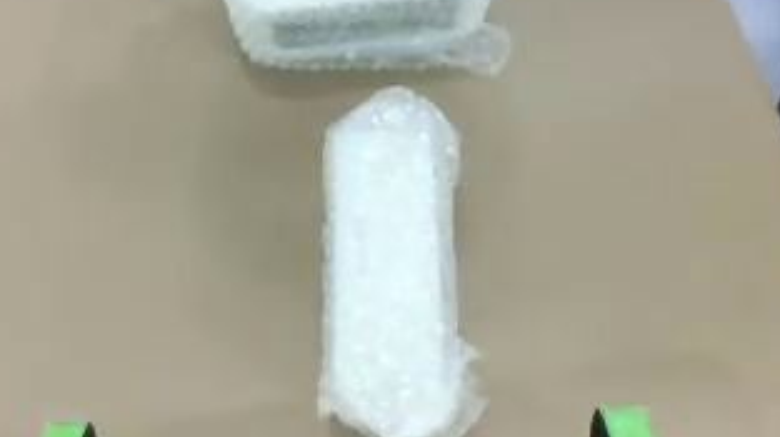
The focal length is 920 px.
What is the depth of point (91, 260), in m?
0.489
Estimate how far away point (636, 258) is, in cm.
48.5
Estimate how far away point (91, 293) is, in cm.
47.9
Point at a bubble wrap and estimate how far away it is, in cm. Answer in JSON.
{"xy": [398, 385], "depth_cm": 36.8}
